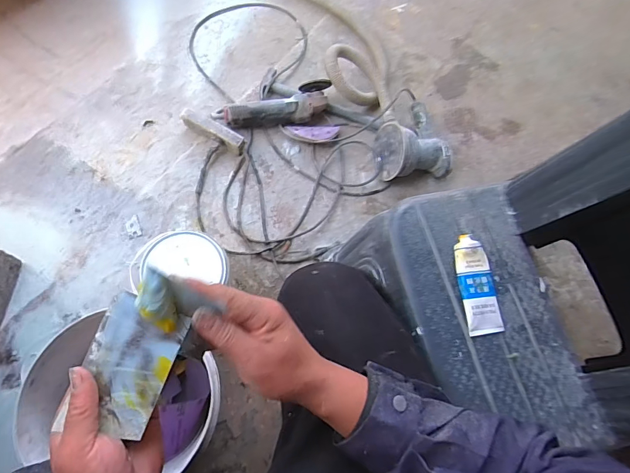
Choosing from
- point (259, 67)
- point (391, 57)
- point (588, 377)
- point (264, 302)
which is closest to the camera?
point (264, 302)

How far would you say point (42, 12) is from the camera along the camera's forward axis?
1170mm

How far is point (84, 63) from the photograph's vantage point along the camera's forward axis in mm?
1042

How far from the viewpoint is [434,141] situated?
100.6cm

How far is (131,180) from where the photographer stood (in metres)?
0.904

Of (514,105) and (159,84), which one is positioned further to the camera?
(514,105)

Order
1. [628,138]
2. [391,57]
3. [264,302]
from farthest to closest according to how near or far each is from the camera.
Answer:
[391,57]
[628,138]
[264,302]

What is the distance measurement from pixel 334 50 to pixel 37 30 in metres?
0.931

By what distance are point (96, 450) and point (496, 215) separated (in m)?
0.624

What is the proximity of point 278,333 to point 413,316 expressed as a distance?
279 mm

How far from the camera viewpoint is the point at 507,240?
0.629 m

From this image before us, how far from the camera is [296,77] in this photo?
111.6cm

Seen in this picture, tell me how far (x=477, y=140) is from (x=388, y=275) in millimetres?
701

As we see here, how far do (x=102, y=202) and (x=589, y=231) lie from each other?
42.79 inches

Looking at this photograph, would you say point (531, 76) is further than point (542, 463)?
Yes

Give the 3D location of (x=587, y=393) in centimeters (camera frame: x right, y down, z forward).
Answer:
(36.5, 21.2, 56.6)

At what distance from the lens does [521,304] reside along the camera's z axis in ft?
1.944

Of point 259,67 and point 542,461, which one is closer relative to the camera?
point 542,461

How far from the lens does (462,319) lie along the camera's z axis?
56.7cm

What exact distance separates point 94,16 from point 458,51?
3.800ft

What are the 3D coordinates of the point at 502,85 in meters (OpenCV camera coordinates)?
(0.562, -0.455, 1.241)

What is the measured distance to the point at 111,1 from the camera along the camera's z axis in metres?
1.188

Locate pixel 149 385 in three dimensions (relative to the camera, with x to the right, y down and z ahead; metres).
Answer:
(-0.152, 0.136, 0.341)
